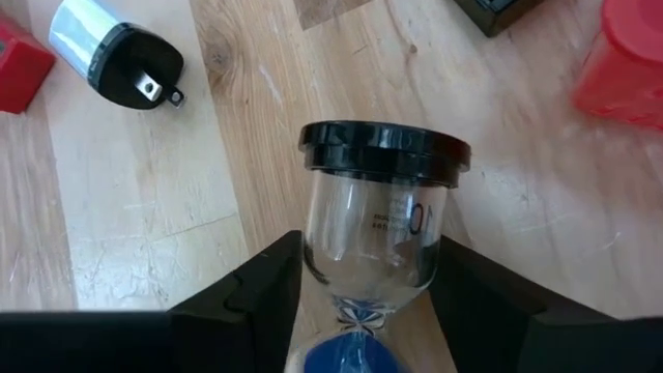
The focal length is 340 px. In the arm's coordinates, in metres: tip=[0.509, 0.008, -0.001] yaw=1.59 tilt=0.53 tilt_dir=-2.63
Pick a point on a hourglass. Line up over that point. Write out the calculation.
Hourglass: pixel (378, 223)
Where the gripper would land: (364, 244)
Error right in the image ≈ 0.008 m
Error up in the image ≈ 0.007 m
Image right, in the arm's axes = (cos(yaw), sin(yaw)) = (cos(1.59), sin(1.59)) = (-0.019, 1.000)
Image up, in the arm's axes = (-sin(yaw), cos(yaw)) = (-1.000, -0.019)
Move = error right × image right + error up × image up = 0.008 × (-0.019, 1.000) + 0.007 × (-1.000, -0.019) = (-0.007, 0.008) m
Goal = tip + move = (0.509, 0.008) + (-0.007, 0.008) = (0.502, 0.016) m
Distance to move = √((-0.007)² + 0.008²) = 0.011 m
Lined up to begin with (within 0.02 m)? 0.011 < 0.02, so yes
